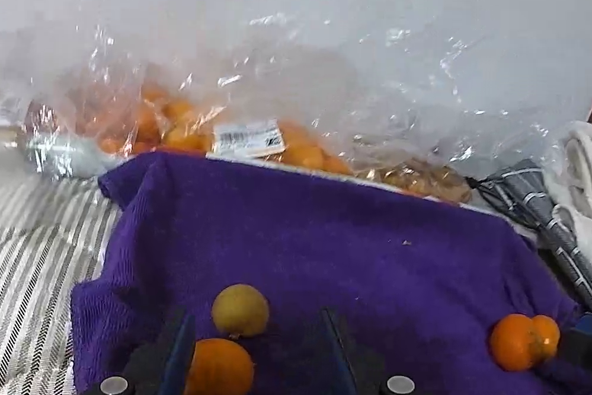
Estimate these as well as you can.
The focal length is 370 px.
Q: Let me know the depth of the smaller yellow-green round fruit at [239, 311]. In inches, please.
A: 6.5 inches
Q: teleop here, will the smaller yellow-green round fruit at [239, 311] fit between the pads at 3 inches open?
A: yes
